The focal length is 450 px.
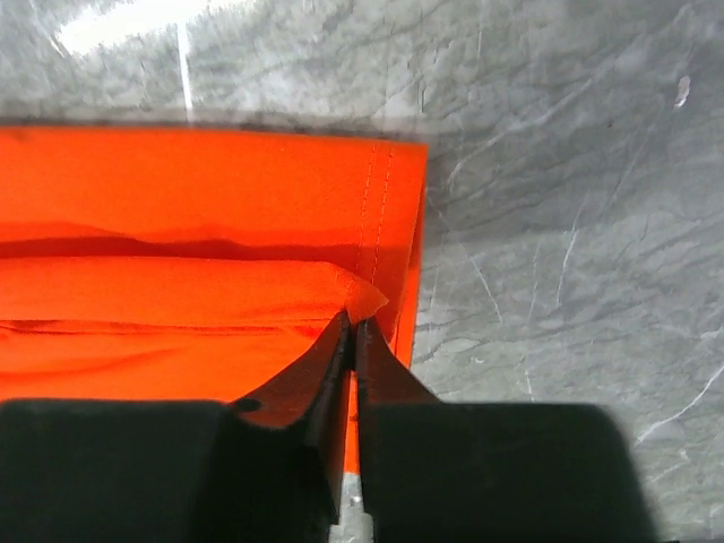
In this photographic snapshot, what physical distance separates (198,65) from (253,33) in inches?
0.85

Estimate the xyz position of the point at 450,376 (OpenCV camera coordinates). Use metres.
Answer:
(0.037, 0.050, 0.209)

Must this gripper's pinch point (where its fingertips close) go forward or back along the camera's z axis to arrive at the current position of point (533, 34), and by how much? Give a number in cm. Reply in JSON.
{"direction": "back", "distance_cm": 2.0}

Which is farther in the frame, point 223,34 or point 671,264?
point 671,264

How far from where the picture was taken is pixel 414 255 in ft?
0.550

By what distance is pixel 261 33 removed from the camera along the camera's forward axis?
0.442 feet

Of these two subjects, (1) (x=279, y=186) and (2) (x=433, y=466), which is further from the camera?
(1) (x=279, y=186)

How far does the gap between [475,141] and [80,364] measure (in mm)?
197

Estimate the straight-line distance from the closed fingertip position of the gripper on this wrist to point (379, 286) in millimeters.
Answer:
24

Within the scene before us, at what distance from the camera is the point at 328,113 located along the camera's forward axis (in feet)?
0.481

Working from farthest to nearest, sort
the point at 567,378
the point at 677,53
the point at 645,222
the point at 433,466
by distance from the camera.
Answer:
the point at 567,378, the point at 645,222, the point at 677,53, the point at 433,466

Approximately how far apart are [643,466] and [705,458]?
30 millimetres

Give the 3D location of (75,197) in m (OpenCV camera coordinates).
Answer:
(-0.109, -0.026, 0.162)

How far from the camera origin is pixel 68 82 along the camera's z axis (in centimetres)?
14.7

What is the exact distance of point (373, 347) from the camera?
0.363ft

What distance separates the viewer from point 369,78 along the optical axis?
140 millimetres

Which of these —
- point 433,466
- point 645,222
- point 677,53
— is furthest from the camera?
point 645,222

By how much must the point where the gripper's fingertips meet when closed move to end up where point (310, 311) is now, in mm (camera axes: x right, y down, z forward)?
(-17, -3, 18)

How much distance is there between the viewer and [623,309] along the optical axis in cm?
18.1

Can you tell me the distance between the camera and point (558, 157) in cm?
14.9

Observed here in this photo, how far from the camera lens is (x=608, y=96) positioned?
13.7cm

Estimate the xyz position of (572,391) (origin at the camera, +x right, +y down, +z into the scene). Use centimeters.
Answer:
(9.5, 5.8, 20.9)

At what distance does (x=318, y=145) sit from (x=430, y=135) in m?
0.037

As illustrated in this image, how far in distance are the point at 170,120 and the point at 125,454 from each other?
14.6 cm

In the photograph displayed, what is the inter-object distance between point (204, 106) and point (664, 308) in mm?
191

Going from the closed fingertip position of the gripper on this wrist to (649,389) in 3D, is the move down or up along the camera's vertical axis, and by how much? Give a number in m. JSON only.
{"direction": "down", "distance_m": 0.037}

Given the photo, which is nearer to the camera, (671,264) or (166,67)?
(166,67)
